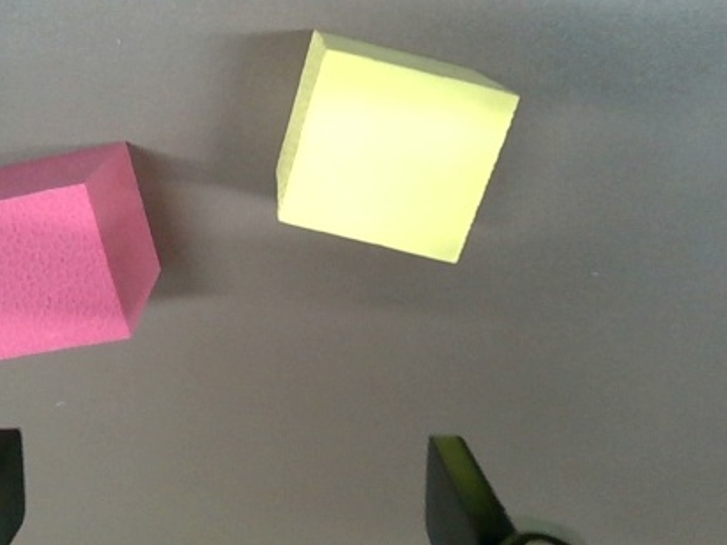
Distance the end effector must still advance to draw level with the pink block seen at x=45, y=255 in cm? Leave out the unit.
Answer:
7.6
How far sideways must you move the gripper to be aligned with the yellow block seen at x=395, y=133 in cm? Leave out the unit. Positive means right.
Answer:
+5.1
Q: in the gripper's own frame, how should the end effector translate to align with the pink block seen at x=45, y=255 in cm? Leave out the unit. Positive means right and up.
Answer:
[-6.7, +4.0]
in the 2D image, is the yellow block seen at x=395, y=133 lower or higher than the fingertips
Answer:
higher
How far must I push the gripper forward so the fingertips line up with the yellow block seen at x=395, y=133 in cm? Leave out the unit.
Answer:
6.3
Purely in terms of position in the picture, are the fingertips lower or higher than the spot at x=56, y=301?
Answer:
lower
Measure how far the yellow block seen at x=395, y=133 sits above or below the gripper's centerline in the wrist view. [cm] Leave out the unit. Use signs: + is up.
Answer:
+8.2
